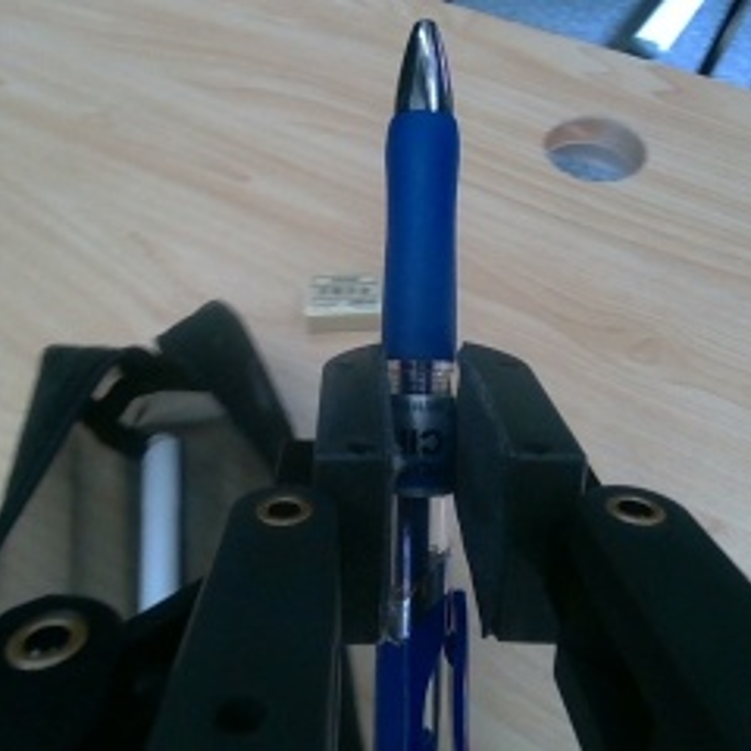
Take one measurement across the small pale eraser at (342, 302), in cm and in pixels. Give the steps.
True size ≈ 2.2 cm
Edges: (342, 276), (342, 330)
Apparent size = 330 - 276 = 54 px
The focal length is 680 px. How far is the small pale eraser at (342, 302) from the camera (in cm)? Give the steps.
Depth = focal length · true size / apparent size = 680 · 2.2 / 54 = 27.7 cm
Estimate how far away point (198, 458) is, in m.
0.26
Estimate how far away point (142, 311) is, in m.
0.30
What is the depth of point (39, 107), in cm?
38.0
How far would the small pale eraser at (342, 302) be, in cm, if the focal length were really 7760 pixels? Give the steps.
Depth = focal length · true size / apparent size = 7760 · 2.2 / 54 = 316.1 cm
